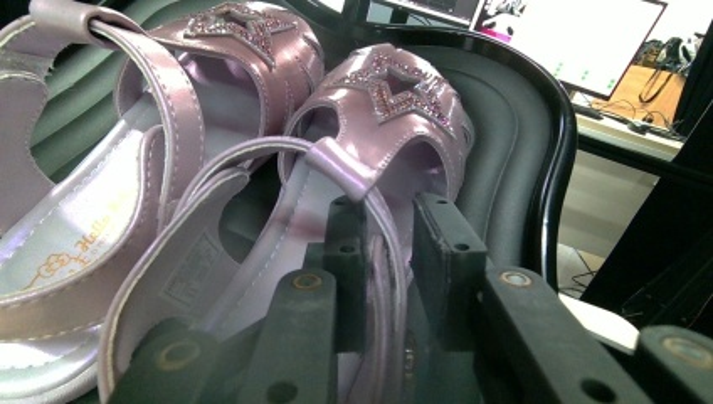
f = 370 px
- Is pixel <633, 19> located more distant from the camera compared to pixel <300, 78>? (Y/N)
= Y
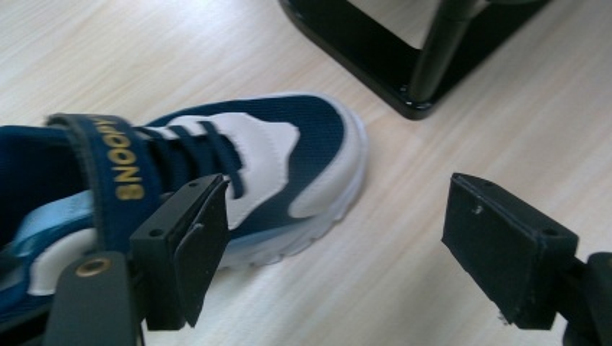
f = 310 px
- Is pixel <588, 56> located more distant from the camera compared to the shoe near <237, 173>? (Y/N)
= Y
